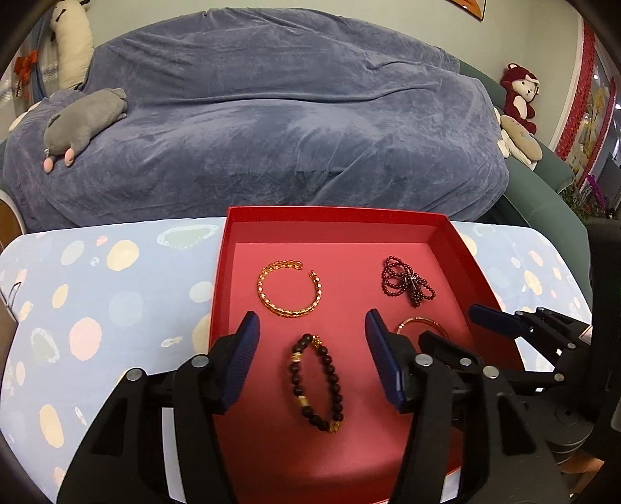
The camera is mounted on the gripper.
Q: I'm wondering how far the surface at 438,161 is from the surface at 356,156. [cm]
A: roughly 31.9 cm
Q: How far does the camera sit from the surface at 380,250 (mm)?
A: roughly 261 mm
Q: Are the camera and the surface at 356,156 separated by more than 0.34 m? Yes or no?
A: yes
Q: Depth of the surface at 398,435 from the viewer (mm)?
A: roughly 133 mm
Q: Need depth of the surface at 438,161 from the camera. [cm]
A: roughly 71.0 cm
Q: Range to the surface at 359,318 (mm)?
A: roughly 203 mm
